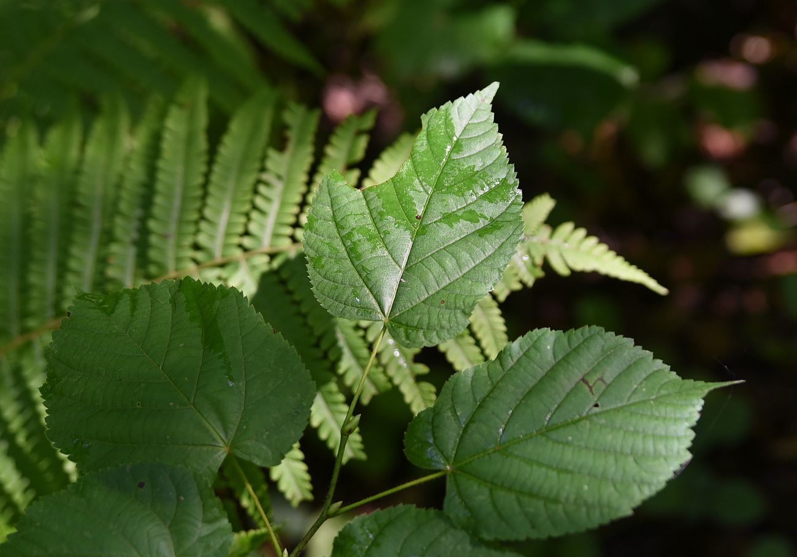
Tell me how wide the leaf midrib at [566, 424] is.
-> 0.1 cm
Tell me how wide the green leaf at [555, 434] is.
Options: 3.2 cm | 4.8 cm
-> 4.8 cm
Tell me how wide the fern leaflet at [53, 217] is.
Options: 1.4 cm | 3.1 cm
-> 1.4 cm
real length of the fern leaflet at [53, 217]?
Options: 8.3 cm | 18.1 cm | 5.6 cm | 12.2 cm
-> 8.3 cm
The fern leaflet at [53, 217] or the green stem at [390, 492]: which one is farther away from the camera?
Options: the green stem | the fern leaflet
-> the fern leaflet
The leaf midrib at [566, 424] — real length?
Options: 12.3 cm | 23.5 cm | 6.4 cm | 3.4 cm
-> 6.4 cm
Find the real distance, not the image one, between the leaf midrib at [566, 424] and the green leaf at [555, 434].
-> 0.3 cm
